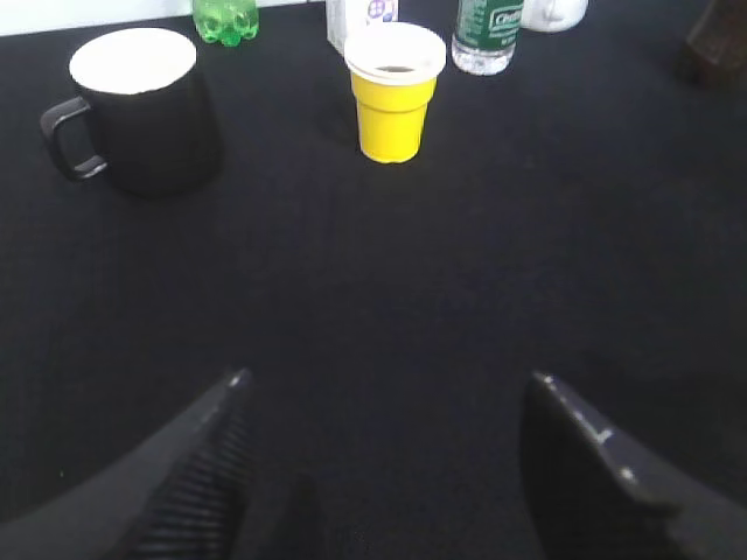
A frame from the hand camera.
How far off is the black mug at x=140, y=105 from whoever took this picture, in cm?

36.6 centimetres

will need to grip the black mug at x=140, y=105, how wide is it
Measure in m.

0.105 metres

